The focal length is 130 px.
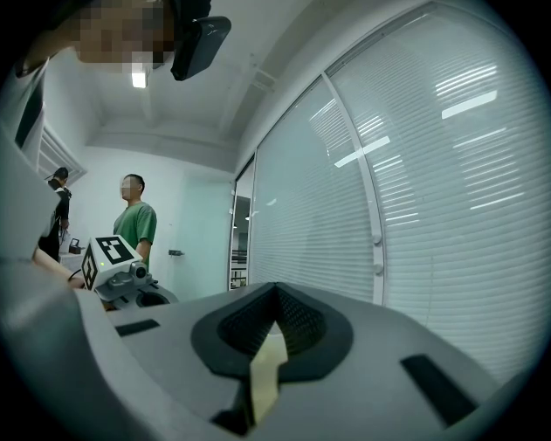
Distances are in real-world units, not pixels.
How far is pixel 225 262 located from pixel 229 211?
70.6cm

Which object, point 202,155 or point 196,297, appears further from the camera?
point 202,155

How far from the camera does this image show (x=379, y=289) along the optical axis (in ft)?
1.070

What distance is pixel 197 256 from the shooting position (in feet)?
4.966

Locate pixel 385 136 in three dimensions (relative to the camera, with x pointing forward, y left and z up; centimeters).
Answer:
(35.3, -40.9, 31.0)

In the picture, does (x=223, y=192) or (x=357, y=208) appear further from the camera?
(x=223, y=192)

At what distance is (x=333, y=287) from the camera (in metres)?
0.492

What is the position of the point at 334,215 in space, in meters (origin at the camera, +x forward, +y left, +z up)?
(0.532, -0.252, 0.022)

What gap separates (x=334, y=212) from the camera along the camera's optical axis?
1.748 ft

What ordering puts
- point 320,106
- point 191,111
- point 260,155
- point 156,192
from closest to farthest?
point 320,106
point 260,155
point 156,192
point 191,111

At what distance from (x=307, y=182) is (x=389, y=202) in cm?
41.5

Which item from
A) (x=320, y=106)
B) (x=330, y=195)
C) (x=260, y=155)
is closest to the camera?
(x=330, y=195)

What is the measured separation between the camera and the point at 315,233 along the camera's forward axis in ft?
1.994

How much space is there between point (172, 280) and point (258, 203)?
1442 millimetres

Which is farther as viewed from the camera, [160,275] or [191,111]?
[191,111]

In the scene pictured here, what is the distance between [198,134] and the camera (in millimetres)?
1815

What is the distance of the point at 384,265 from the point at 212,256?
1.754 meters

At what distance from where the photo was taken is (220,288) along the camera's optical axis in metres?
1.575

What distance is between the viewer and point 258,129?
136.7cm

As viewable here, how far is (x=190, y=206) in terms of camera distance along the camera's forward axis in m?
1.578

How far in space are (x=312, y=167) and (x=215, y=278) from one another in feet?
5.559

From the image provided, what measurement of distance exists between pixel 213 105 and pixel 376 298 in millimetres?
2699

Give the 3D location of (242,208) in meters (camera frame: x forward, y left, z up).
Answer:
(1.915, 0.491, 0.180)
